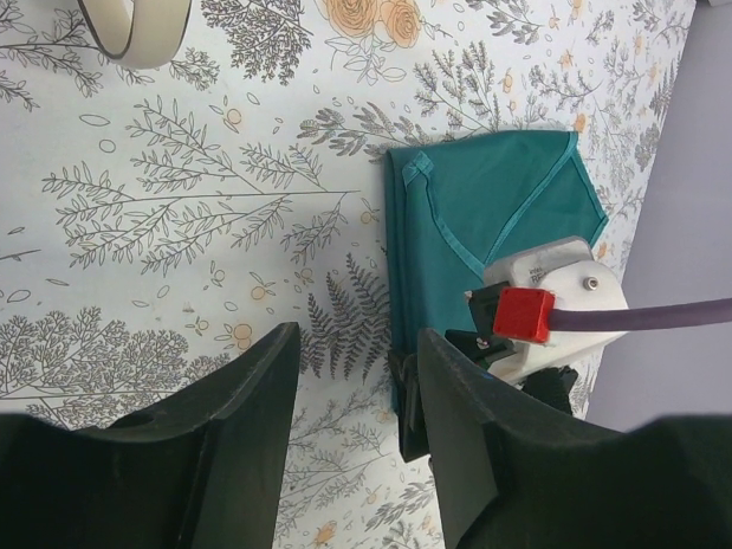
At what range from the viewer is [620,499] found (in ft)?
0.13

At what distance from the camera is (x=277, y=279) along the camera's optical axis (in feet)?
0.90

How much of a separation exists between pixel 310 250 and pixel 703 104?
1.958 feet

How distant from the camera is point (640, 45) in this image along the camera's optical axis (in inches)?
19.58

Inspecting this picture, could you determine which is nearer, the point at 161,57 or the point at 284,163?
the point at 161,57

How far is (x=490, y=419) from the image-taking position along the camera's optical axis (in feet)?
0.25

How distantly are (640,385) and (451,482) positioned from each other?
2.169ft

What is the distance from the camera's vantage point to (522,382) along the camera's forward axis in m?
0.23

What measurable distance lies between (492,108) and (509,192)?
7.1cm

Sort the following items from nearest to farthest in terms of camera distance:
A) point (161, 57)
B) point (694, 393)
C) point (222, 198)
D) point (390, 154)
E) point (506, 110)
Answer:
1. point (161, 57)
2. point (222, 198)
3. point (390, 154)
4. point (506, 110)
5. point (694, 393)

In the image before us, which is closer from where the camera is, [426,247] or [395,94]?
[395,94]

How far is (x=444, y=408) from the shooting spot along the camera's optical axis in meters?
0.10

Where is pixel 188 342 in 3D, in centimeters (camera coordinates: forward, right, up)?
(24.7, -9.5, -3.7)

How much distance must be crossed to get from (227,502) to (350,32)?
263 mm

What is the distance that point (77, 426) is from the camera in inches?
8.66

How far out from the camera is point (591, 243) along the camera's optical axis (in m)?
0.52

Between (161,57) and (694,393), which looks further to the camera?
(694,393)

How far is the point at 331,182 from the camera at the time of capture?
0.930 feet

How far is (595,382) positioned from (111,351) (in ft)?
2.15

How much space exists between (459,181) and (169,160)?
0.685 ft

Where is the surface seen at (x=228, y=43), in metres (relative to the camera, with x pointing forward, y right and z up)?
(0.225, -0.067, 0.113)

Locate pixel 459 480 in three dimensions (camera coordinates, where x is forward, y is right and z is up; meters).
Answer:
(0.086, 0.017, -0.039)

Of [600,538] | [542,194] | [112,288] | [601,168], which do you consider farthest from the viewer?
[601,168]
